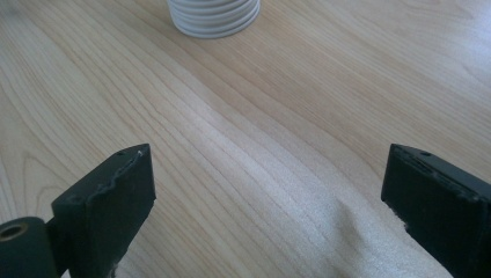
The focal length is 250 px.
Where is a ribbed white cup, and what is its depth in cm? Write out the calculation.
Location: (205, 19)
Opposite edges: (173, 19), (254, 19)
Apparent span = 254 - 173 = 81 px
Real span ≈ 6.1 cm
Depth = focal length * real span / apparent span = 250 * 6.1 / 81 = 18.8 cm
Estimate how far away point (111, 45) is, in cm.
19.6
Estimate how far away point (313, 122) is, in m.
0.148
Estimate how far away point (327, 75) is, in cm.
16.4
